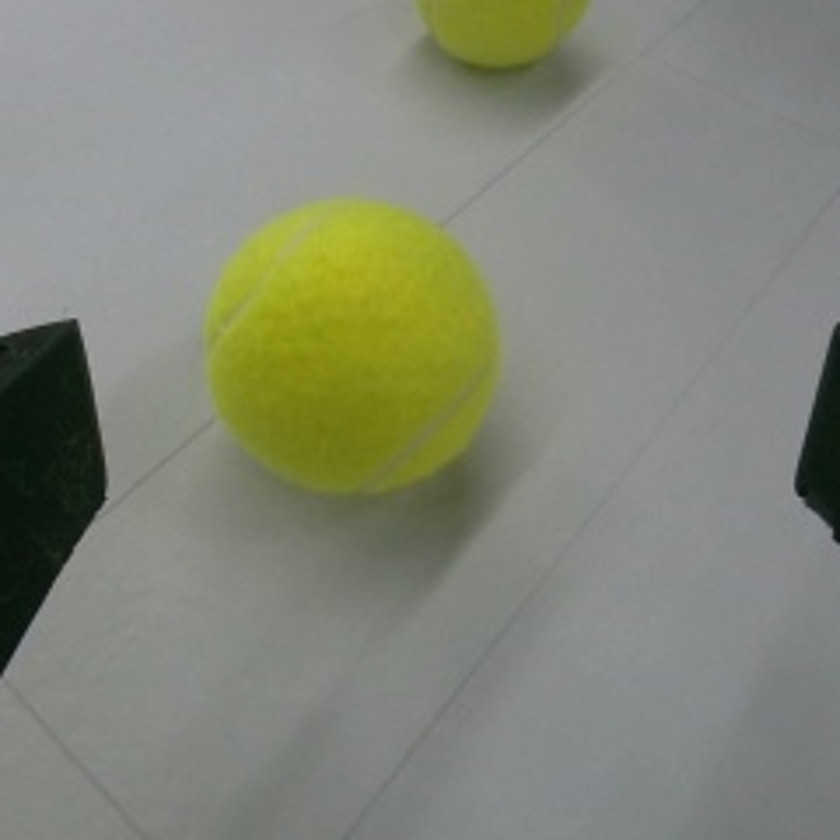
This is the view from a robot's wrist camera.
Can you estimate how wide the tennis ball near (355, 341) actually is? It's about 6.0 cm across.
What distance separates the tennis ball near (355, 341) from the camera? Roughly 14.5 cm.
